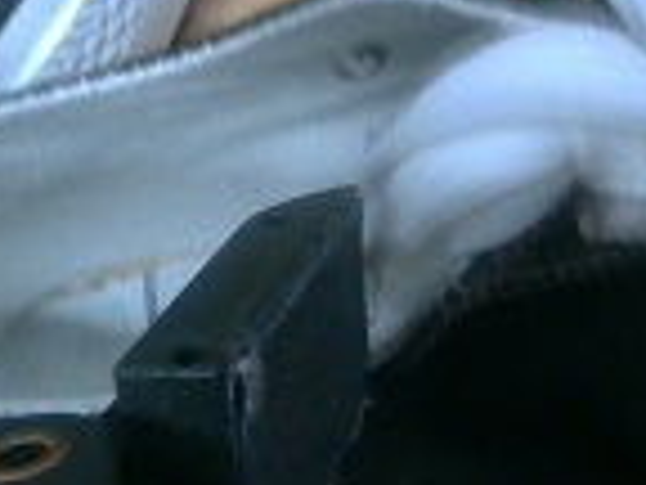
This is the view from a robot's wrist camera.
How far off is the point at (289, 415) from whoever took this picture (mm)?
79 mm.
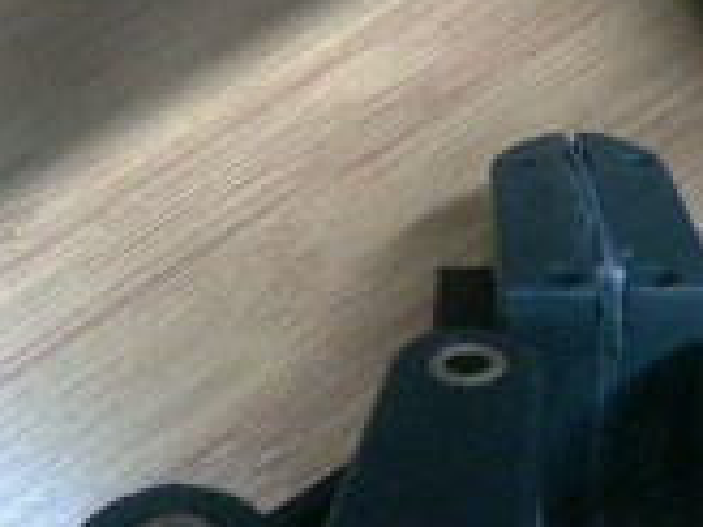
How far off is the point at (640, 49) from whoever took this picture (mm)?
123 mm.
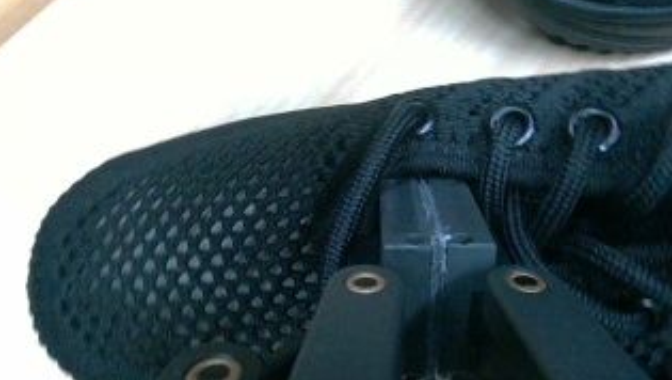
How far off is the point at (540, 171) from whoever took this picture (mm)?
99 mm.
